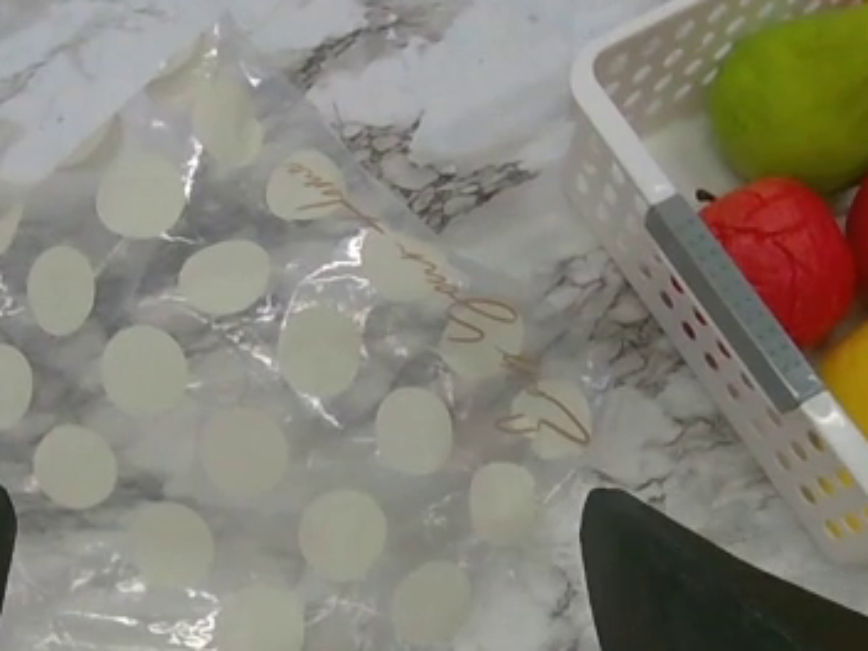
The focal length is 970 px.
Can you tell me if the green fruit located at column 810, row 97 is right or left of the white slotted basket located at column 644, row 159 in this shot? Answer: Right.
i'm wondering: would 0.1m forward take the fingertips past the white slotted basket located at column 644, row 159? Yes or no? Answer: No.
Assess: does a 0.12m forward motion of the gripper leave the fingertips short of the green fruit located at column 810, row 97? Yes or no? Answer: Yes.
